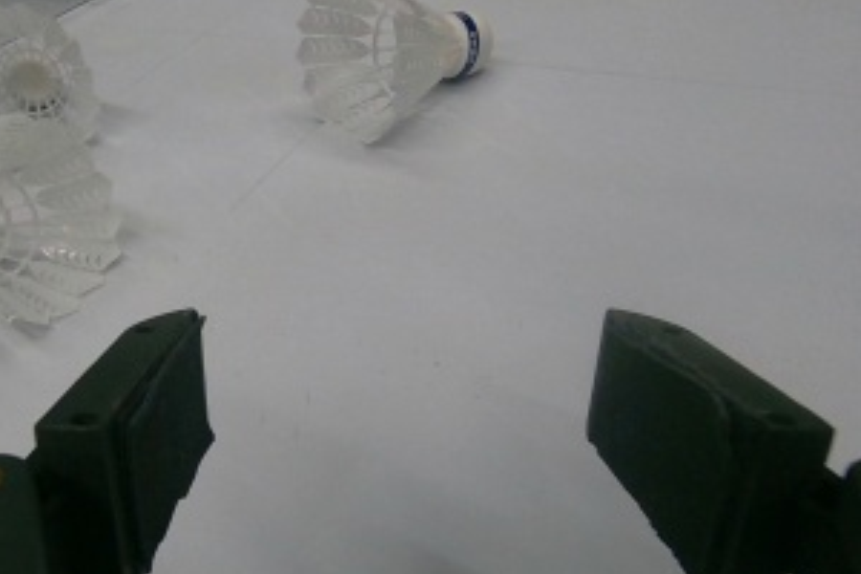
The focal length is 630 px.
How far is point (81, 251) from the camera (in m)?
0.21
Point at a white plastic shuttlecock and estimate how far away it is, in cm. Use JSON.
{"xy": [414, 35], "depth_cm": 22.7}
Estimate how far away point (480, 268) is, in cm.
19.0
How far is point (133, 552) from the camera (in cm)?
7.2
